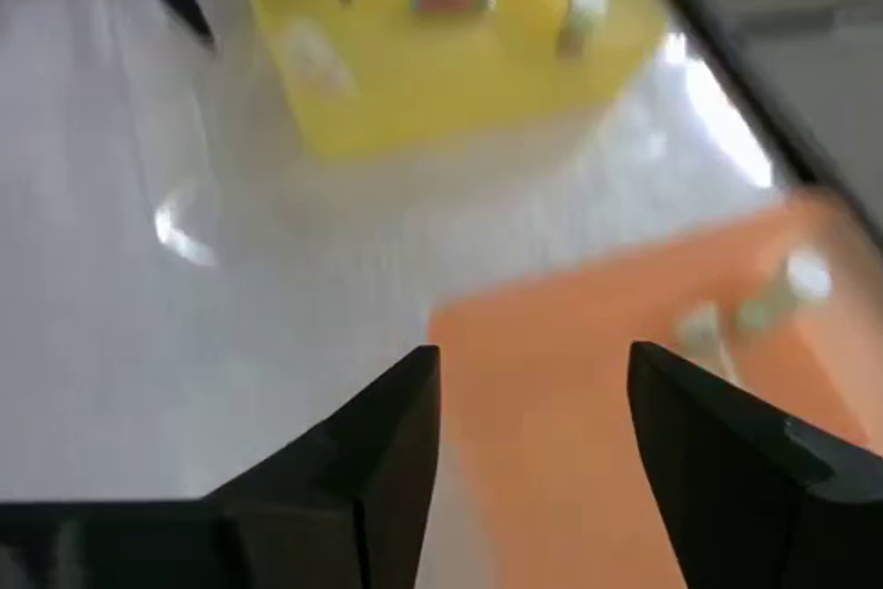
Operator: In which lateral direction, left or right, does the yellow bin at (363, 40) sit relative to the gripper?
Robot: left
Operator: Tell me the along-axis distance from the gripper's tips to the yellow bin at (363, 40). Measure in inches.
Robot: 14.0
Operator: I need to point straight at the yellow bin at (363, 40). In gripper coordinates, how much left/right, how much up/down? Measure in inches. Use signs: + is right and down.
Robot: -4.1, -2.6
